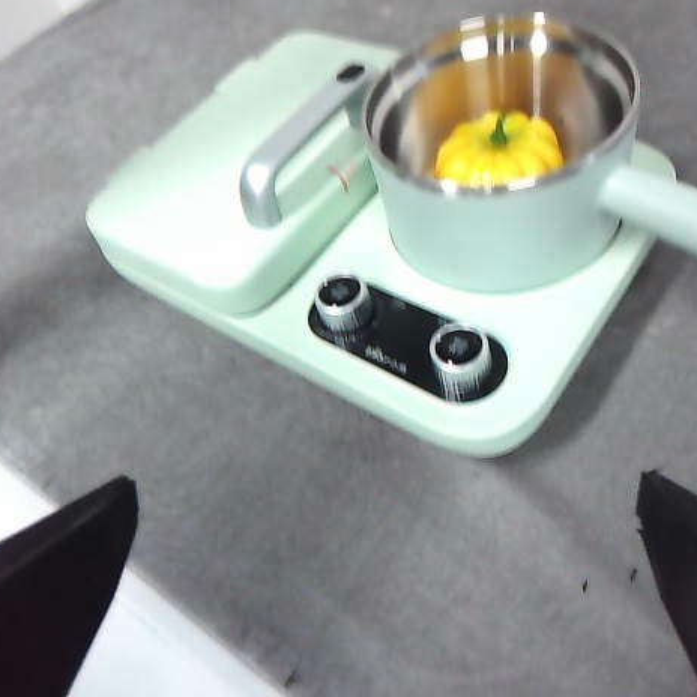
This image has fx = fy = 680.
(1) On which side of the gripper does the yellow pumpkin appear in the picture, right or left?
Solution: right
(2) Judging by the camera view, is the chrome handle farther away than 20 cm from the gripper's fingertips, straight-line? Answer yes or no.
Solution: yes
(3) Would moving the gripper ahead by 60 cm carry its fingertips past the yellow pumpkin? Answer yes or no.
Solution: yes
